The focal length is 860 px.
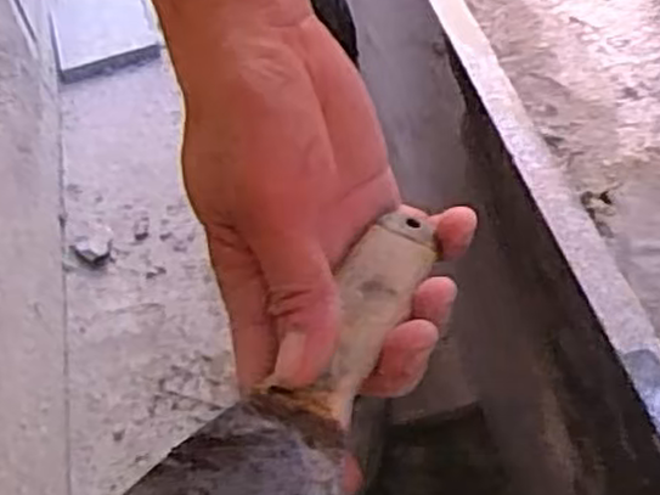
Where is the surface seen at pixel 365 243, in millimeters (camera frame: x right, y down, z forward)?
(15, -1, 339)

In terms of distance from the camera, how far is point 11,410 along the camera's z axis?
0.645 metres

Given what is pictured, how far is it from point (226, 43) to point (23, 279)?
511 mm

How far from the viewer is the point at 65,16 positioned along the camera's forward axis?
117.5 cm

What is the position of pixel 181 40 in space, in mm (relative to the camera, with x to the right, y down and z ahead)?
(-50, -72, 317)

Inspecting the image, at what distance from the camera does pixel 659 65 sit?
459mm

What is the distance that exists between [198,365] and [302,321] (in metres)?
0.506

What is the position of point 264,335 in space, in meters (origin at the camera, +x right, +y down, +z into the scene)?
(-0.022, 0.032, 0.309)

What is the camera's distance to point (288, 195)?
0.950ft

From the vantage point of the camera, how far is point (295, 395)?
29.3 cm

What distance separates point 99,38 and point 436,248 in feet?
2.944

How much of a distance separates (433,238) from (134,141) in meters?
0.742

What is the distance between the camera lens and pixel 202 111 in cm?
30.8

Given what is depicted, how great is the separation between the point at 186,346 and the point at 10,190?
20.0 cm

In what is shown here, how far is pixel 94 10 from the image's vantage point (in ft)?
3.863

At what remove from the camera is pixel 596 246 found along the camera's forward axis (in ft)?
1.149

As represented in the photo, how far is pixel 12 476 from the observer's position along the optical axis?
61.3cm
